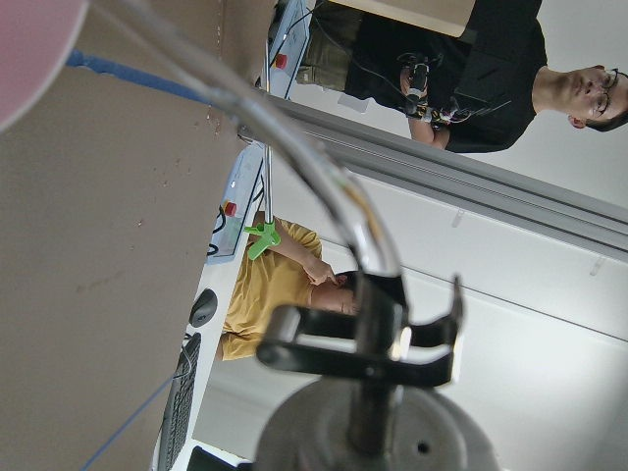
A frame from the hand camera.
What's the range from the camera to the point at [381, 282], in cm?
Approx. 17.6cm.
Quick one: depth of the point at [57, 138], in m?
Approx. 0.276m.
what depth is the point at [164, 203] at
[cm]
Approx. 45.7cm.
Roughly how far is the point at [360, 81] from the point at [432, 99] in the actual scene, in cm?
Approx. 31.3cm.
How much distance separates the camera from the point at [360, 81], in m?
Approx. 1.513m.
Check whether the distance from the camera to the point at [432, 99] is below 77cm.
No.
